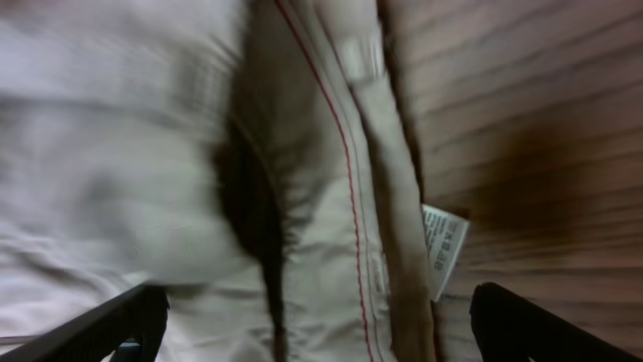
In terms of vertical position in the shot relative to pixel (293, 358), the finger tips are further up.
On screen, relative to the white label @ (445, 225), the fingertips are lower.
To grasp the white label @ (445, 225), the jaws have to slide right.
